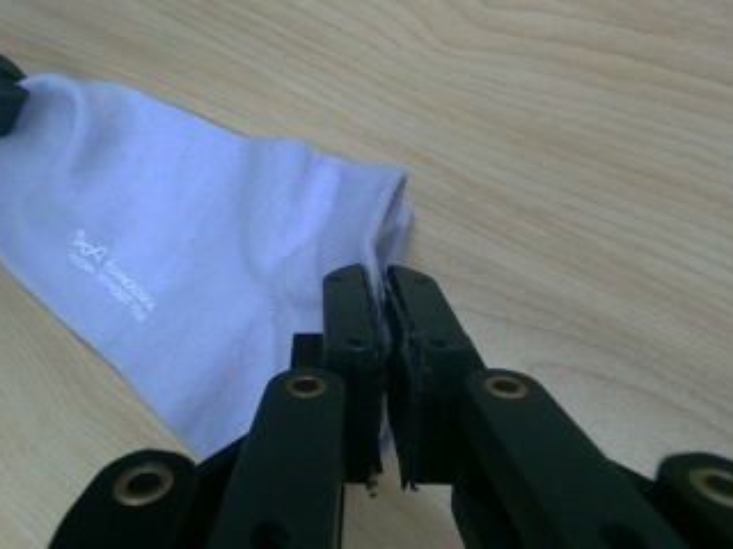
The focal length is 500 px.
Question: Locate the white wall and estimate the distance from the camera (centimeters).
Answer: I can't spot any white wall.

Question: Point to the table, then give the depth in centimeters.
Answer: <624, 172>, 16.3 centimetres

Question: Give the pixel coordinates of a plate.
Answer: I don't see the plate anywhere in the frame.

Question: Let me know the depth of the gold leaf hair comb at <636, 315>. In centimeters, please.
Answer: I don't see the gold leaf hair comb anywhere in the frame.

